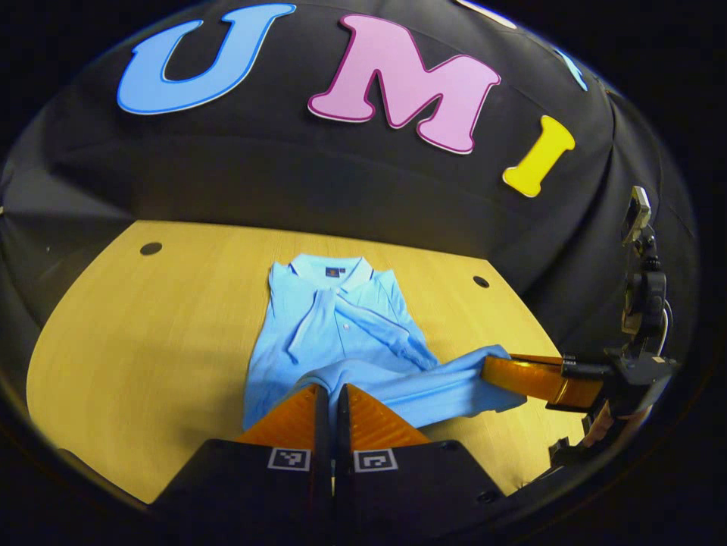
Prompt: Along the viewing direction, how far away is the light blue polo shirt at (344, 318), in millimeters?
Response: That's 369 mm.

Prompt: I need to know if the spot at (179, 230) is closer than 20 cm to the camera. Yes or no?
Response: no

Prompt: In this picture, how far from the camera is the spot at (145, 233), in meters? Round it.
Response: Roughly 0.41 m.

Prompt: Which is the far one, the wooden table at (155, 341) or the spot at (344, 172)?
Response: The spot at (344, 172) is the more distant one.

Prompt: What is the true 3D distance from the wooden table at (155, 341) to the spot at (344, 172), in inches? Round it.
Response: The distance is about 19 in.

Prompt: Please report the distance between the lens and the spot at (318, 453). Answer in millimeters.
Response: Around 63 mm.

